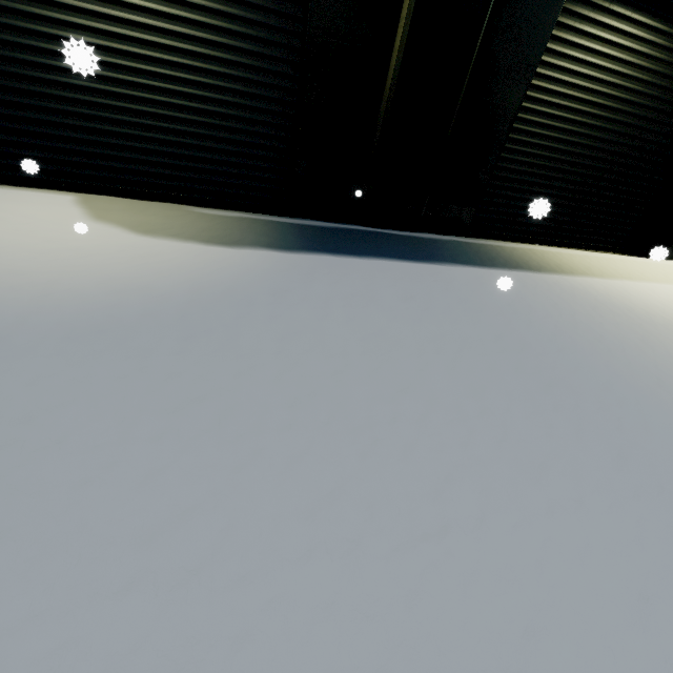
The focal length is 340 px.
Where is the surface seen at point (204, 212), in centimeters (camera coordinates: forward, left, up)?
(427, 168, 157)

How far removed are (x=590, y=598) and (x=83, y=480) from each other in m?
2.23

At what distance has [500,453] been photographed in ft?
6.53

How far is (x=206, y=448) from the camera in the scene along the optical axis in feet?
5.48

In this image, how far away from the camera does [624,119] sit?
18.2 ft

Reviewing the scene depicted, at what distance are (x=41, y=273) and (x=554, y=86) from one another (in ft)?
22.4

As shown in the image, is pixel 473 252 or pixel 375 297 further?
pixel 473 252

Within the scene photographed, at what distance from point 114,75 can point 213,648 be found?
5.30 m

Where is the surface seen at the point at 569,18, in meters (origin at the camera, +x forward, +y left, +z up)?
(4.52, -3.13, 4.27)

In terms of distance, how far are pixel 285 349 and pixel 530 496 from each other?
170 centimetres

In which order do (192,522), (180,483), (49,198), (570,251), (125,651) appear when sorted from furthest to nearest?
(570,251), (49,198), (180,483), (192,522), (125,651)

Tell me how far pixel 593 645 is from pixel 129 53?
236 inches

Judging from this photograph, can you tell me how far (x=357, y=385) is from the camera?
2.22 m

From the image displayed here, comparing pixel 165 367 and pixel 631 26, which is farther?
pixel 631 26

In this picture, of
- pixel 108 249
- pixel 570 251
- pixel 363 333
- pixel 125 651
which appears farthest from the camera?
pixel 570 251

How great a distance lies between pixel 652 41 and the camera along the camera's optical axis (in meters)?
4.93

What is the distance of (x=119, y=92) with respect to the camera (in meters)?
3.94

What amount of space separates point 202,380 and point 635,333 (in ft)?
14.7

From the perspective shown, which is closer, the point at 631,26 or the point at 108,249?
the point at 108,249

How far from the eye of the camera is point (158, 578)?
4.00 ft

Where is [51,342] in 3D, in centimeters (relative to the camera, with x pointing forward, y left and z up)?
(204, 173, -4)

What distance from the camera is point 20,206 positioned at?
3.44 m

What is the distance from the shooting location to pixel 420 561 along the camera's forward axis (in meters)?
1.43
